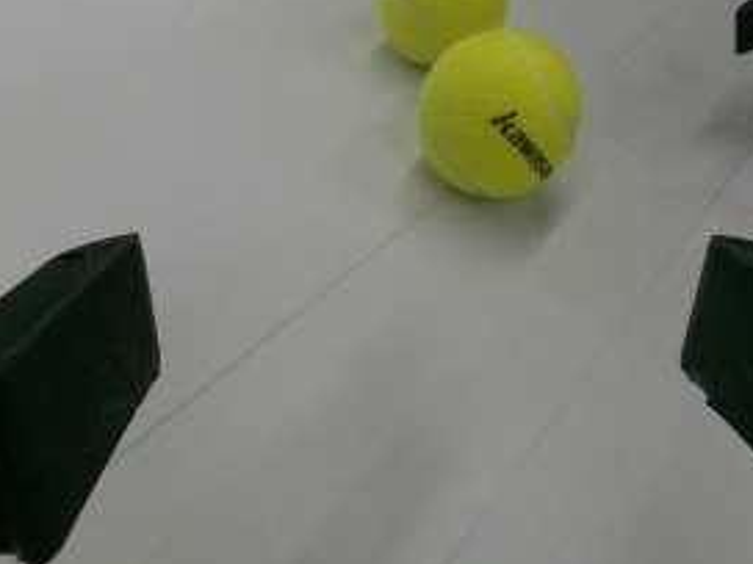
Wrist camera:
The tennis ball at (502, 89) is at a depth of 21.8 cm.
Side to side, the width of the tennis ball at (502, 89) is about 6.2 cm.
